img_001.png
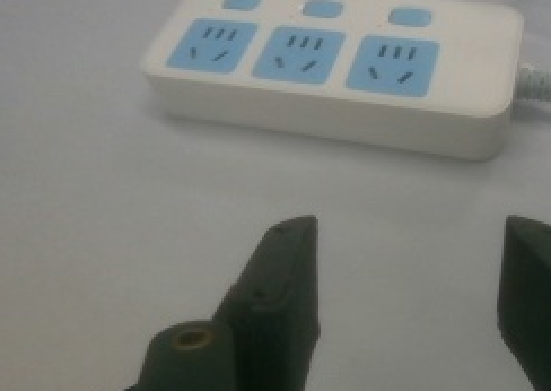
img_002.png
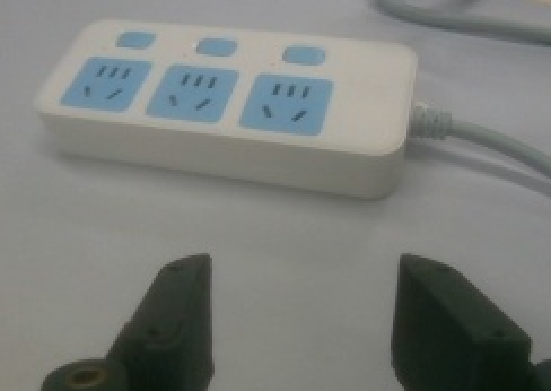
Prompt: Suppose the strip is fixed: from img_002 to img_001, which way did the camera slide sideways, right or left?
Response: left

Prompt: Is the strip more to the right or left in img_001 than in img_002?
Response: right

